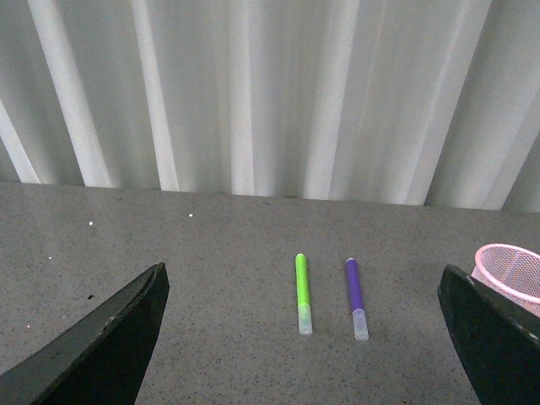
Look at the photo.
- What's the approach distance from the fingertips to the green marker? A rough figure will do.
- Approximately 260 millimetres
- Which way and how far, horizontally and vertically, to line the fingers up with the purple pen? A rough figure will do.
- Right by 104 millimetres / down by 255 millimetres
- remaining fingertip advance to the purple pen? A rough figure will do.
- Approximately 237 millimetres
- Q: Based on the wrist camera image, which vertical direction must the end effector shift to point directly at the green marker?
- Down
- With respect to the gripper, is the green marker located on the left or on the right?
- Right
